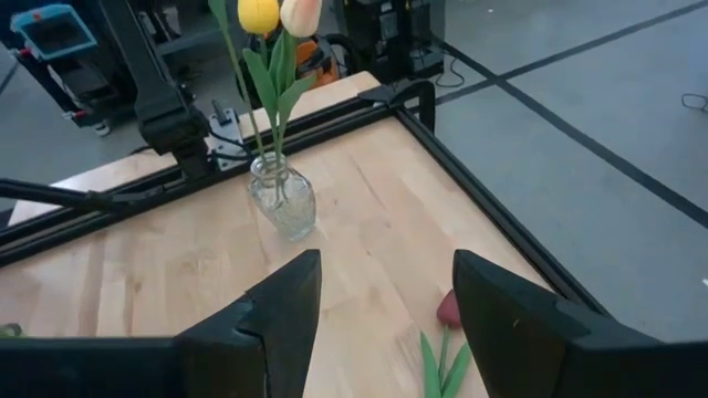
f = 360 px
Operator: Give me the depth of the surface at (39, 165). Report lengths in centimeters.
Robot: Looks like 229.0 centimeters.
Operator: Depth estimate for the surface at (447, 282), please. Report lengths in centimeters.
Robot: It's roughly 43.5 centimeters from the lens.
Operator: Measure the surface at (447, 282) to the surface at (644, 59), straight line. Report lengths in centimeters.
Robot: Estimated: 257.5 centimeters.
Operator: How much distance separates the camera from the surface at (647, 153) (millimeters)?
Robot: Roughly 1670 millimeters from the viewpoint.
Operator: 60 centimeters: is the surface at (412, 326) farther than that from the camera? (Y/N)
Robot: N.
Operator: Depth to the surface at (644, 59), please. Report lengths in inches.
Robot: 84.9 inches from the camera.
